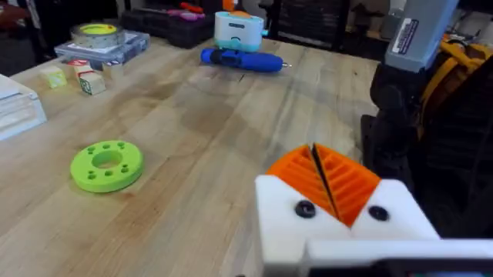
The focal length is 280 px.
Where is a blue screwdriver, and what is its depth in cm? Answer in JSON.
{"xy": [257, 61], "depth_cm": 68.3}
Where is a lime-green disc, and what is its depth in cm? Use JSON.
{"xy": [106, 165], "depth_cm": 38.6}
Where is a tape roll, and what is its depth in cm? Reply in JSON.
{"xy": [96, 35], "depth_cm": 62.5}
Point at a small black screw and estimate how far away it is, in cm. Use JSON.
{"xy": [305, 211], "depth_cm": 11.0}
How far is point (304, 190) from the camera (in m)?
0.129
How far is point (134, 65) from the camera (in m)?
0.669
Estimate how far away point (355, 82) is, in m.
0.725
